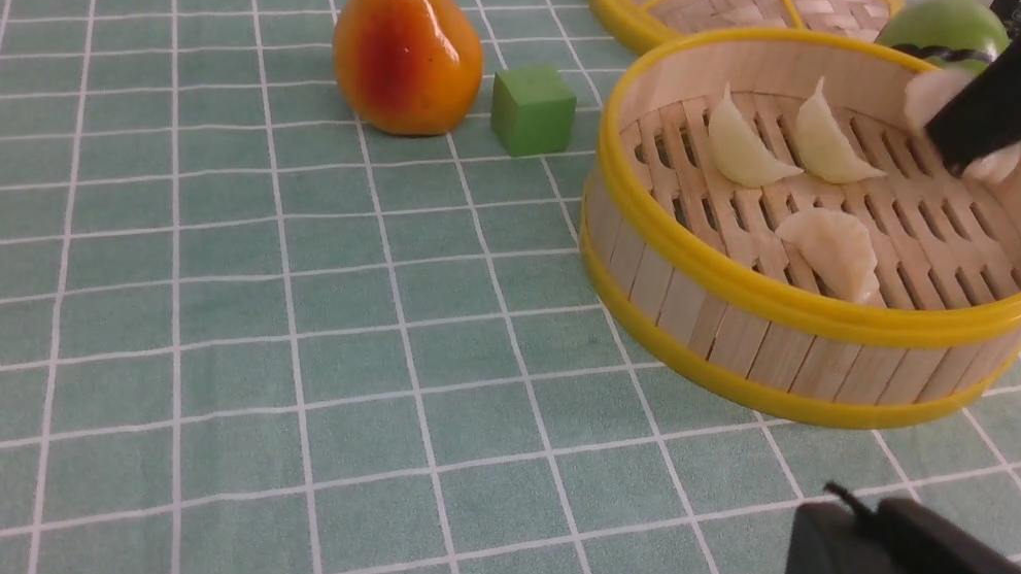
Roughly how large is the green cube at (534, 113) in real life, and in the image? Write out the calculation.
Real size ≈ 4.8 cm
Endpoints: (534, 66), (534, 154)
Apparent size = 154 - 66 = 88 px
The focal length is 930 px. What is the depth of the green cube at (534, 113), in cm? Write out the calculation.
Distance = focal length · real size / apparent size = 930 · 4.8 / 88 = 50.7 cm
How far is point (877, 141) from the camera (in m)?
0.503
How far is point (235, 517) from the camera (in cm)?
34.3
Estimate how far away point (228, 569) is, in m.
0.329
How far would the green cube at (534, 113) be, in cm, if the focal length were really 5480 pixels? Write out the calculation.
Distance = focal length · real size / apparent size = 5480 · 4.8 / 88 = 298.9 cm
